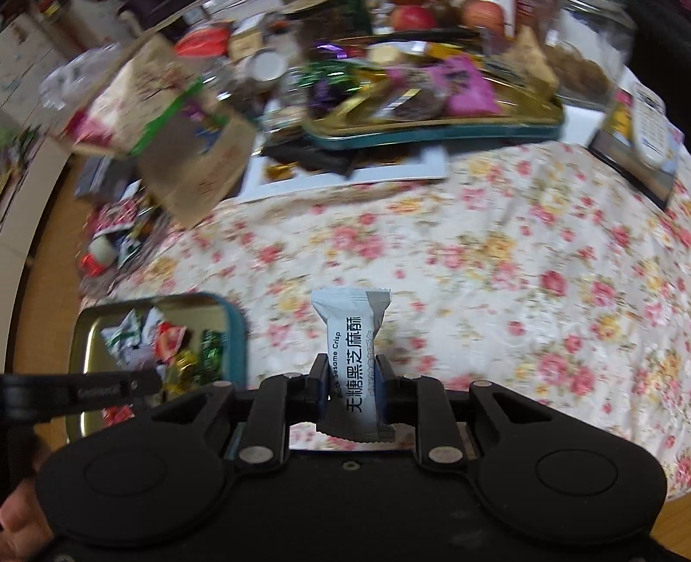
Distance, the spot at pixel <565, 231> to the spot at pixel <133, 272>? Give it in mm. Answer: About 496 mm.
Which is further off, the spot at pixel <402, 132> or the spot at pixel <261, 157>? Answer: The spot at pixel <261, 157>.
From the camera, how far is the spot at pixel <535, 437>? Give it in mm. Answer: About 55 mm.
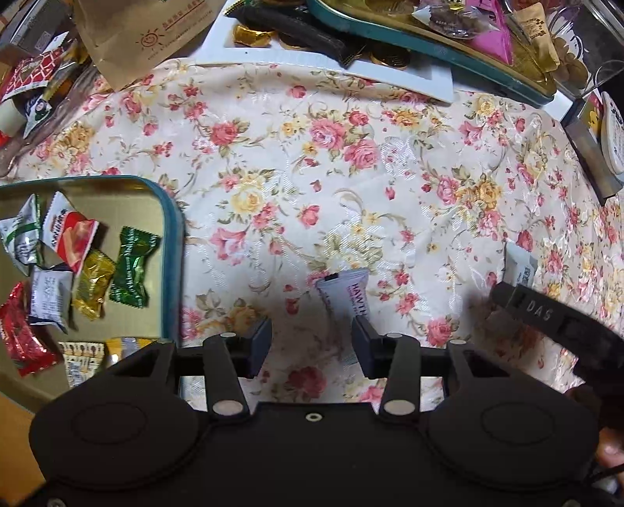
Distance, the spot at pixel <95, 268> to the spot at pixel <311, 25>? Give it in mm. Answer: About 261 mm.
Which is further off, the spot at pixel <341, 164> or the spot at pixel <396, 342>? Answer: The spot at pixel <341, 164>.
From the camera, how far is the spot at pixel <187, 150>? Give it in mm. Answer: About 202 mm.
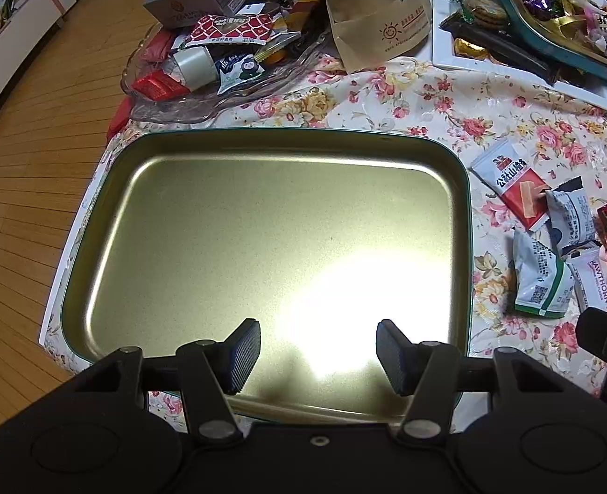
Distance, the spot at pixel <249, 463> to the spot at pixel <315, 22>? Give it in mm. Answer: About 391 mm.
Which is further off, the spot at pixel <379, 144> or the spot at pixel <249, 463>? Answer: The spot at pixel <379, 144>.
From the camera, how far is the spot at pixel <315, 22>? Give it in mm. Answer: About 323 mm.
